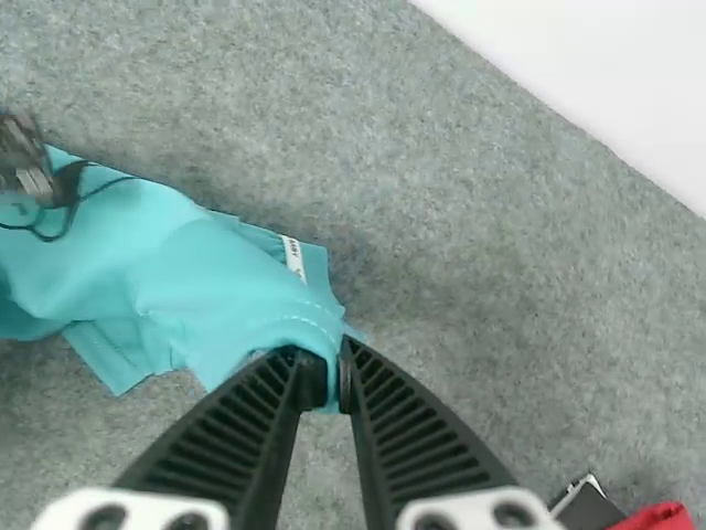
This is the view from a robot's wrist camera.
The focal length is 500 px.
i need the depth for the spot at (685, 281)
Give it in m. ~0.390 m
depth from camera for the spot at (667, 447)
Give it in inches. ~14.3 in
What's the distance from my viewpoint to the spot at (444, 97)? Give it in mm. ~360 mm
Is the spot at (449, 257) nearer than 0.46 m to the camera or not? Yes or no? yes
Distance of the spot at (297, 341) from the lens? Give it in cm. ~13.2 cm
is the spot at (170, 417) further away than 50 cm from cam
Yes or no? no
